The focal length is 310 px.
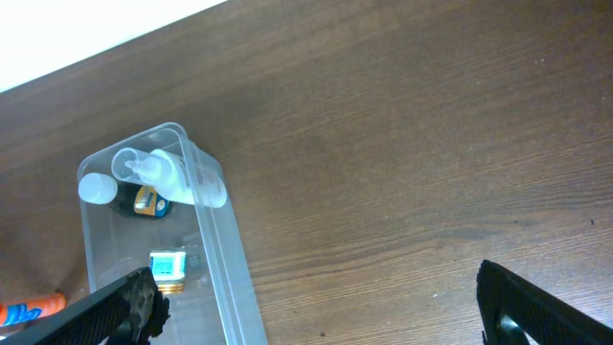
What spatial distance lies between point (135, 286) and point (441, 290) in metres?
0.323

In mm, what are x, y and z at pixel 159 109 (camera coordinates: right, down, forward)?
(-212, -91, 455)

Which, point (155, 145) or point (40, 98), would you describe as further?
point (40, 98)

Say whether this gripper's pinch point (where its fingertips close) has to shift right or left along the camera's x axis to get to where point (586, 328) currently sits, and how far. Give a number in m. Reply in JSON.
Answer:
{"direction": "right", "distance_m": 0.054}

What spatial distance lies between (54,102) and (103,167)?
273mm

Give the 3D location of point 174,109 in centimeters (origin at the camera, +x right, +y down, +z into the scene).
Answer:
(-18.7, -8.9, 44.9)

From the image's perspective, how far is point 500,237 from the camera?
0.323m

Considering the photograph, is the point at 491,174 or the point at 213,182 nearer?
the point at 491,174

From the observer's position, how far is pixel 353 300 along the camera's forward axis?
0.341 m

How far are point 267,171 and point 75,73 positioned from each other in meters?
0.388

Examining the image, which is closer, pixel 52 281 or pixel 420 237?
pixel 420 237

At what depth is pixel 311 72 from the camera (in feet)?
1.359

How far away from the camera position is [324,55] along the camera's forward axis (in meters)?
0.416

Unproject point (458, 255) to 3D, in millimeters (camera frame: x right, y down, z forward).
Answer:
(164, 89, 328)

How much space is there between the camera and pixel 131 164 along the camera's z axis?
10.91 inches

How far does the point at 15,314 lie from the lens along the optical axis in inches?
14.28

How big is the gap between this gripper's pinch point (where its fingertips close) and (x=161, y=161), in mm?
252

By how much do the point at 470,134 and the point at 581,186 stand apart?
4.63 inches

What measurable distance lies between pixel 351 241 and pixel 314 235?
44mm

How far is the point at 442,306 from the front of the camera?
0.321m

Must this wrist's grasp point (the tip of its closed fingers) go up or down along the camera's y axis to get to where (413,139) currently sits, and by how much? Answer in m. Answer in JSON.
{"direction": "up", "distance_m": 0.072}

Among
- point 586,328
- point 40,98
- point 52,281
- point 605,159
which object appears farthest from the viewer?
point 40,98

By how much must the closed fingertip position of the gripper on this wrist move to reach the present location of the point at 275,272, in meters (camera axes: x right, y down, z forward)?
(-0.033, 0.084, 0.271)

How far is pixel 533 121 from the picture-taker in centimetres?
34.1

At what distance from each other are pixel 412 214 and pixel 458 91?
157 millimetres

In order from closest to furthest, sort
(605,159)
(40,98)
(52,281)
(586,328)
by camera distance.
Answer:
(586,328)
(605,159)
(52,281)
(40,98)

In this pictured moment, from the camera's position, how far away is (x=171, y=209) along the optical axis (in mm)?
413
